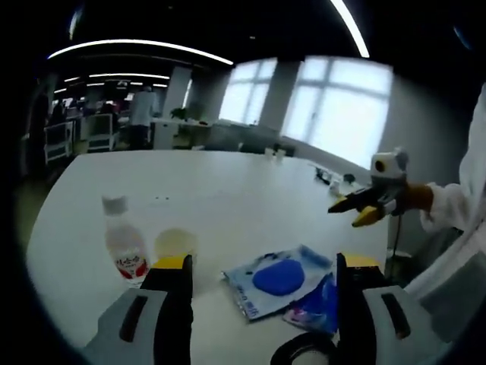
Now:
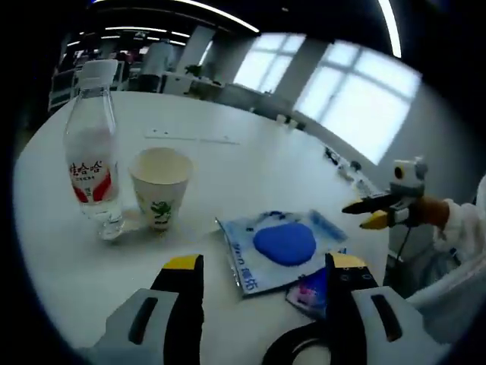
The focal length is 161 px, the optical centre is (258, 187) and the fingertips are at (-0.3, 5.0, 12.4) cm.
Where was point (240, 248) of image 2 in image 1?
[242, 288]
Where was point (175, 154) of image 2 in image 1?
[181, 232]
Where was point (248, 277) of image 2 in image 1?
[251, 307]
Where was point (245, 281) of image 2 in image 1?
[249, 310]
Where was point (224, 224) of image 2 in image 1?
[228, 273]
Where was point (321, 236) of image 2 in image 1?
[309, 267]
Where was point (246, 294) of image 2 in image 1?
[251, 319]
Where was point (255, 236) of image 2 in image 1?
[253, 277]
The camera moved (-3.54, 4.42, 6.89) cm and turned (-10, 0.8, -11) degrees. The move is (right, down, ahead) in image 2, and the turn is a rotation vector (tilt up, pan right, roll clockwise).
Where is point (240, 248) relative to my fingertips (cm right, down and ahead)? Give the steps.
Match in image 1: (242, 288)
Lens distortion: too large to triangulate
Estimated depth ≈ 18.9 cm
Right of the camera ≈ -2.3 cm
Down from the camera ≈ 7.5 cm
Offset = (right, down, depth) - fingertips = (-2.3, 7.5, 18.9) - (-0.3, 5.0, 12.4) = (-2.0, 2.5, 6.5) cm
Is that point where the fingertips would close? no
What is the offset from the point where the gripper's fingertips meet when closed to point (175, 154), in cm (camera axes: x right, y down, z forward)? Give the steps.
Match in image 1: (181, 232)
Lens distortion: too large to triangulate
Estimated depth ≈ 16.7 cm
Right of the camera ≈ -9.6 cm
Down from the camera ≈ -3.8 cm
Offset = (right, down, depth) - fingertips = (-9.6, -3.8, 16.7) - (-0.3, 5.0, 12.4) = (-9.3, -8.8, 4.3) cm
Is that point where the fingertips would close? no
